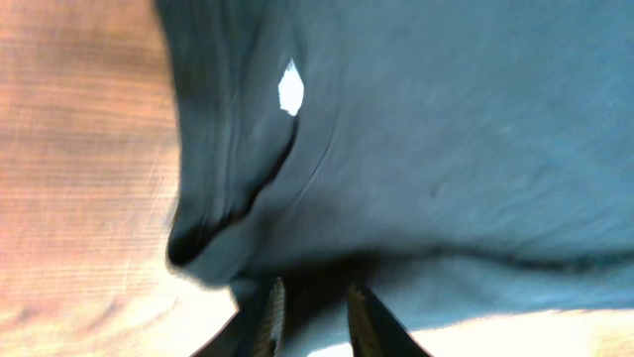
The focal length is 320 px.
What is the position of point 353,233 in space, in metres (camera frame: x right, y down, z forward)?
(0.018, 0.028, 0.168)

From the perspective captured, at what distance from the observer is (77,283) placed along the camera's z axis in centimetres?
15.8

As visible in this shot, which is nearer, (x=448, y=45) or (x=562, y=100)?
(x=448, y=45)

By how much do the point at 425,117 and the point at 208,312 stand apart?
156 mm

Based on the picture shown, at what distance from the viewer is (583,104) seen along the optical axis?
154 millimetres

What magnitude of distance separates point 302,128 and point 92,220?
10.4cm

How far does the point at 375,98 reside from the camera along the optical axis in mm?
133

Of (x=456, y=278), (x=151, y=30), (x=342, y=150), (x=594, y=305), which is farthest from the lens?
(x=594, y=305)

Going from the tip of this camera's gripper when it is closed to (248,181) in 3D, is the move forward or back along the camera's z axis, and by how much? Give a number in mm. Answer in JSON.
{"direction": "forward", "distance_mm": 45}

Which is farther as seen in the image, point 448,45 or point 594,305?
point 594,305

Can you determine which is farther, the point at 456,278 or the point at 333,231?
the point at 456,278

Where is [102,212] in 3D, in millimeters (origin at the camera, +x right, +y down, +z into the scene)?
(-96, 15, 143)

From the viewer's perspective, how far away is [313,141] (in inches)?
5.42

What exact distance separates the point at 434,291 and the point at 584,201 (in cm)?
10.4

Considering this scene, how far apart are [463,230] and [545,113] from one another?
0.072m

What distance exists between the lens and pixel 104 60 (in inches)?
4.55

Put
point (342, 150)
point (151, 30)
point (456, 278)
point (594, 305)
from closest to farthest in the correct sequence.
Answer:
point (151, 30)
point (342, 150)
point (456, 278)
point (594, 305)

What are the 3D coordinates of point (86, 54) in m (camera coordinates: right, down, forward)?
(-0.083, -0.045, 0.114)

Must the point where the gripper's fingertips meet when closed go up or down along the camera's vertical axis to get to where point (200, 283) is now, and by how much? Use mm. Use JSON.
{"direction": "down", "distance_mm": 20}

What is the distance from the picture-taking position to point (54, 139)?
0.410ft

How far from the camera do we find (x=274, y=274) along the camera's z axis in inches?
6.72

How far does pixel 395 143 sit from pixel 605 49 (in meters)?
0.100

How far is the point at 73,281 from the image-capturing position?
15.7 cm

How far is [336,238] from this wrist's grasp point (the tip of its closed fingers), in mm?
73

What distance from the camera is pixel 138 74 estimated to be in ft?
0.393

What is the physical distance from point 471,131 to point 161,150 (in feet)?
0.454

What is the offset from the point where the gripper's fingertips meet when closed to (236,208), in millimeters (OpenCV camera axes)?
(-36, -20, 50)
